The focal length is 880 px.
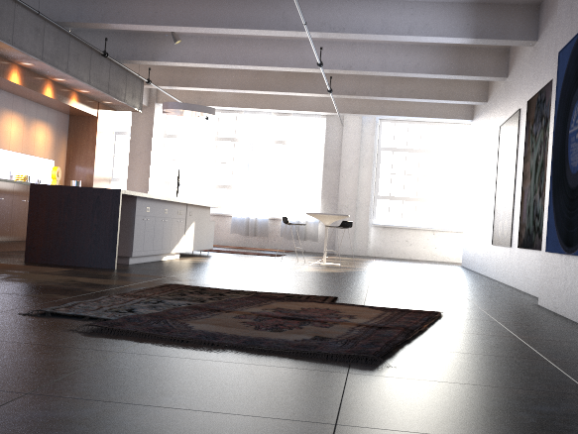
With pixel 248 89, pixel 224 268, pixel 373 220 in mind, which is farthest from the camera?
pixel 373 220

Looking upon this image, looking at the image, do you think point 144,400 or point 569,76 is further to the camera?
point 569,76

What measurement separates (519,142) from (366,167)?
10593 mm

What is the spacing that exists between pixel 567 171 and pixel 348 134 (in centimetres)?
1542

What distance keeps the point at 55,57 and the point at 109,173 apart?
4.69 meters

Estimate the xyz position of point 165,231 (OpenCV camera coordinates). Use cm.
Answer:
(-188, 22, 1324)

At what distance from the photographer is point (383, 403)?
3.43m

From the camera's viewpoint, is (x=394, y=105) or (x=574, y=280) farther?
(x=394, y=105)

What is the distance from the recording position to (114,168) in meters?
24.7

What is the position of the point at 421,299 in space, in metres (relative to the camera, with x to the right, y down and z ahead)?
(1.37, 0.85, 9.12)

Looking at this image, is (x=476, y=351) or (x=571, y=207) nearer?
(x=476, y=351)

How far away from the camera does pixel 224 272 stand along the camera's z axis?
11313mm

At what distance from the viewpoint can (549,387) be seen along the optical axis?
13.5 feet

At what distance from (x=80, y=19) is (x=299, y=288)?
605 centimetres

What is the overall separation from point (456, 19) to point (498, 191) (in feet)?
13.0

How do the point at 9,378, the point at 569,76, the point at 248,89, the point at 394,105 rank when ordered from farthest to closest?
1. the point at 394,105
2. the point at 248,89
3. the point at 569,76
4. the point at 9,378

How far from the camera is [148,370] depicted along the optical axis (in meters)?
3.78

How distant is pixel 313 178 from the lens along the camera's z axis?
78.5 ft

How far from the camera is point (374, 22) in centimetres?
1250

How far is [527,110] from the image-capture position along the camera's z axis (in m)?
12.7

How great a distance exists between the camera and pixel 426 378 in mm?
4129

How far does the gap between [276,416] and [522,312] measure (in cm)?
581

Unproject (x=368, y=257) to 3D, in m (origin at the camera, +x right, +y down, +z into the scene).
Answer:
(2.06, 1.04, 22.96)
